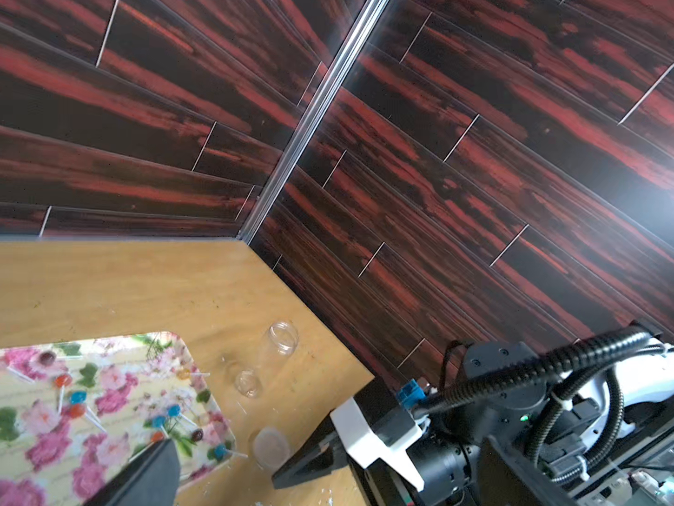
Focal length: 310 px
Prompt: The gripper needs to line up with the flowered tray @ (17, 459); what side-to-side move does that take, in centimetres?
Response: My estimate is 28.0 cm to the left.

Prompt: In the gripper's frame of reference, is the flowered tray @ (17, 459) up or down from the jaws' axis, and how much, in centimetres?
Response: You'd move 18.0 cm down.

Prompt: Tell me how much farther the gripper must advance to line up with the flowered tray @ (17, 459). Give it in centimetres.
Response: Roughly 12.4 cm ahead of the tips.

